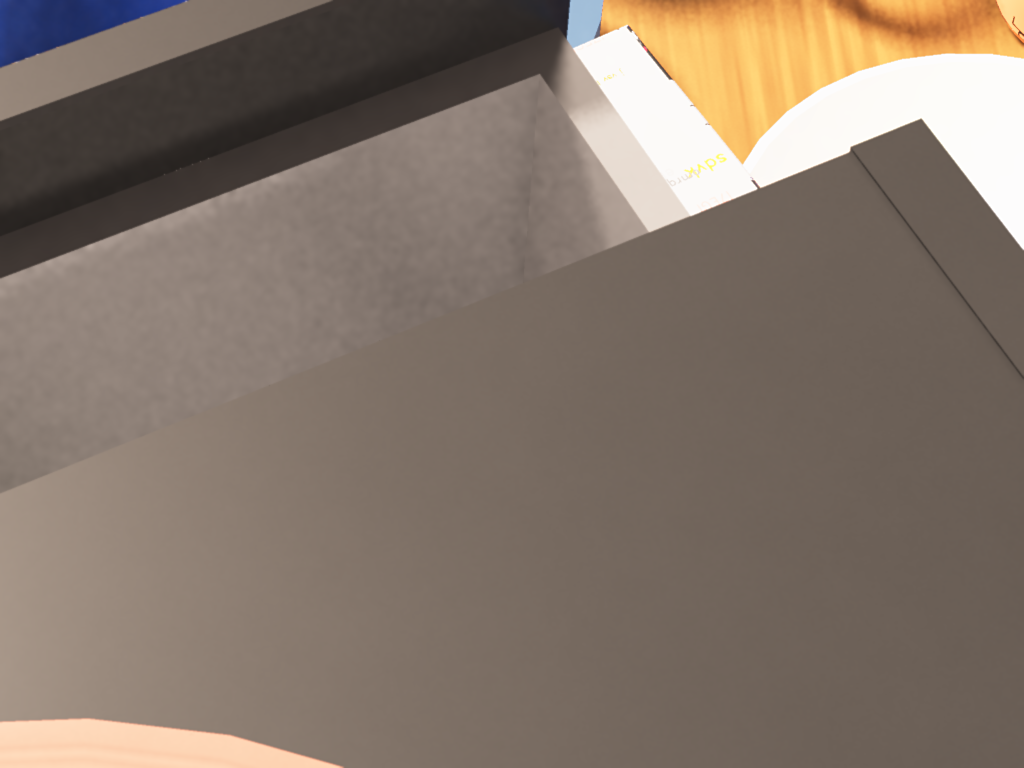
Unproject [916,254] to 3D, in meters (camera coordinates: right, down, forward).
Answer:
(0.060, -0.019, 0.442)

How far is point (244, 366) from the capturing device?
53.8 cm

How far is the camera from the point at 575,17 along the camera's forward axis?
83.7cm

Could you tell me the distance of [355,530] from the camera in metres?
0.410

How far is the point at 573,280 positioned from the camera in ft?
1.431

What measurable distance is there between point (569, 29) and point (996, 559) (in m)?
0.443

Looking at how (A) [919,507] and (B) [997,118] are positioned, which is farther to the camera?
(B) [997,118]

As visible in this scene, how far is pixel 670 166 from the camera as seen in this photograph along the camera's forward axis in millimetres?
662

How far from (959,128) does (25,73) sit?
445 millimetres

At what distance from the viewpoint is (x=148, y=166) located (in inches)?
19.42

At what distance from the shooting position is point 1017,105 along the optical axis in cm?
86.6

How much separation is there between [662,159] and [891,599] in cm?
26.8

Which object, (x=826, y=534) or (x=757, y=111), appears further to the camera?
(x=757, y=111)

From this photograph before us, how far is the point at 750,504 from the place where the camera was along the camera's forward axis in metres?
0.415

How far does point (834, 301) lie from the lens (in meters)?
0.436

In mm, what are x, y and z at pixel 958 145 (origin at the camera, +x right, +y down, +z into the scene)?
(130, -69, 866)

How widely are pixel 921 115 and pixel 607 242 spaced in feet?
1.209

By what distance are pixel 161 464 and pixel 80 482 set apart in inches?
0.45

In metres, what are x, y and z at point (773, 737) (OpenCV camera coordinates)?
(0.035, 0.047, 0.395)

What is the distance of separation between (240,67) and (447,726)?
0.453 ft
